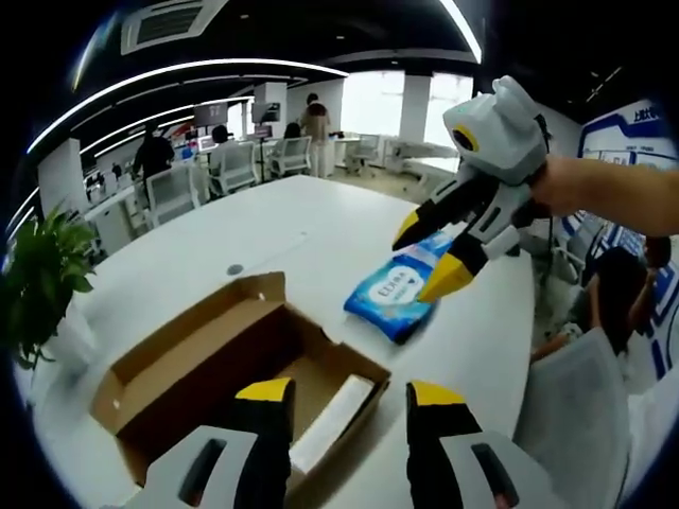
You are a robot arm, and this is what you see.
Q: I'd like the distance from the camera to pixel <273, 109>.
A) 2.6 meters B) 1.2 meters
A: A
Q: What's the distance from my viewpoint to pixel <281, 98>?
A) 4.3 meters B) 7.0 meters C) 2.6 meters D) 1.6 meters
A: A
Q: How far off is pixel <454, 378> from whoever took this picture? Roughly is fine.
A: 0.3 meters
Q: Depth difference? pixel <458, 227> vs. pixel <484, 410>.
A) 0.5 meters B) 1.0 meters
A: A
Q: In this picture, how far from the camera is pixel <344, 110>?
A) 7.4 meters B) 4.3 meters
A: B
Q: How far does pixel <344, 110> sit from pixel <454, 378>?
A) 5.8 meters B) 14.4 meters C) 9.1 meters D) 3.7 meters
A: A
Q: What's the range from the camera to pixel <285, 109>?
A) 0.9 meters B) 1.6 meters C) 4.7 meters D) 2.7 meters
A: C
